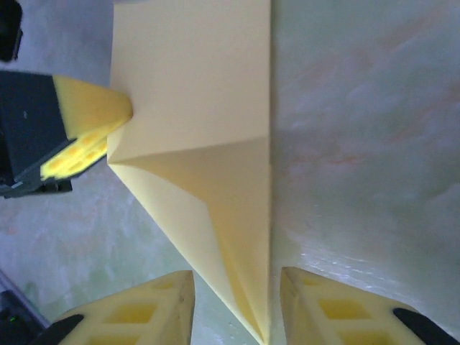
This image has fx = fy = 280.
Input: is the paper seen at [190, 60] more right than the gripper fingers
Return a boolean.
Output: false
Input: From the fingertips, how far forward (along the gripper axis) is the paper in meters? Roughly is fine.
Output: In the pointing direction, the distance still to close between the jaws and the paper is 0.11 meters.
